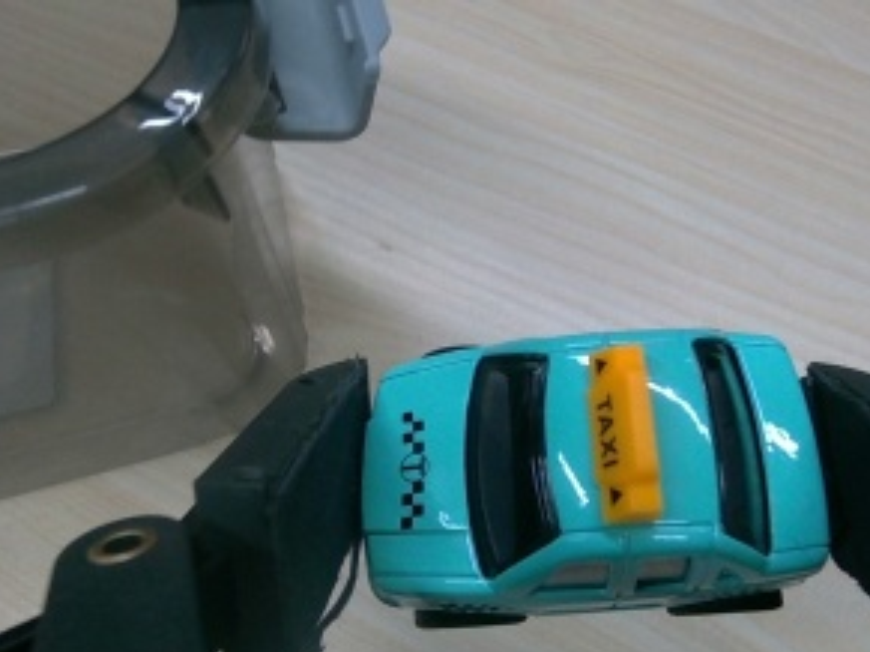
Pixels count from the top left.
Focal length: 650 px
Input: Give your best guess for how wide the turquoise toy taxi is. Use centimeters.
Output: roughly 3.3 centimetres
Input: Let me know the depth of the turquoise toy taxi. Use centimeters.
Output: roughly 7.4 centimetres
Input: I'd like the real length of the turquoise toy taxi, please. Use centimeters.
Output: roughly 5.6 centimetres
